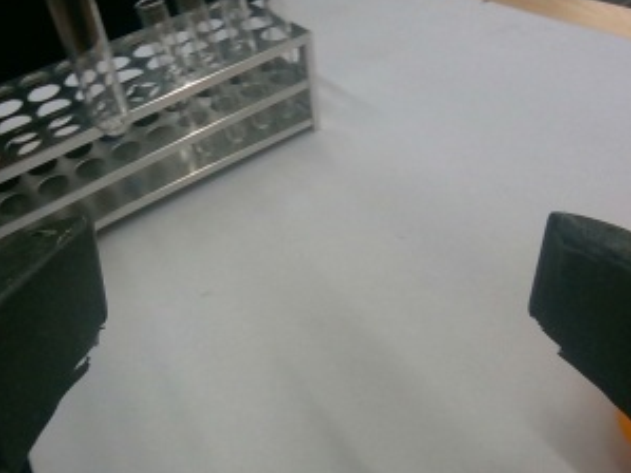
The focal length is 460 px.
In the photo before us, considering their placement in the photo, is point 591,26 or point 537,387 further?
point 591,26

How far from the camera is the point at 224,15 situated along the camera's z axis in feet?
0.876

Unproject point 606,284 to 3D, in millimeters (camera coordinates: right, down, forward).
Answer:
(45, 7, 74)

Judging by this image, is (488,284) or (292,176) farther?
(292,176)

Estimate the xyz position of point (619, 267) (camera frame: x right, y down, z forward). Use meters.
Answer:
(0.046, 0.005, 0.072)

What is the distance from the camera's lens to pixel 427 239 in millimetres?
259

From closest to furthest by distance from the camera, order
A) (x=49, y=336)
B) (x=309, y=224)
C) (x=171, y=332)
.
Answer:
1. (x=49, y=336)
2. (x=171, y=332)
3. (x=309, y=224)

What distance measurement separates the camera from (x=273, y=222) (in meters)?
0.278

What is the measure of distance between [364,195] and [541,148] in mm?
119

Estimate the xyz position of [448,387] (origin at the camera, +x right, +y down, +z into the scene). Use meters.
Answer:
(0.057, 0.065, 0.202)

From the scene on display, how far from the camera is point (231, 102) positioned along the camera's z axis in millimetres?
296

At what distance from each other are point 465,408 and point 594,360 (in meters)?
0.128

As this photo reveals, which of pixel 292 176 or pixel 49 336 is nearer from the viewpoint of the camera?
pixel 49 336

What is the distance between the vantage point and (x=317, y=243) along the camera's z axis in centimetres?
26.3

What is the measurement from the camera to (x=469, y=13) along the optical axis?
445 millimetres

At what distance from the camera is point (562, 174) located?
0.285m

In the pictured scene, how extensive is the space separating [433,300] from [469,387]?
0.150 feet

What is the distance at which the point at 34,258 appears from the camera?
68mm

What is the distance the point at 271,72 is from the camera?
0.309 meters

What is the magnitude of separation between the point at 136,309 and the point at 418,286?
0.495ft

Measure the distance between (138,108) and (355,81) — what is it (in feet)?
0.641

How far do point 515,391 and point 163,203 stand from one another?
0.748 ft

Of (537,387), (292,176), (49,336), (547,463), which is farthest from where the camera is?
(292,176)
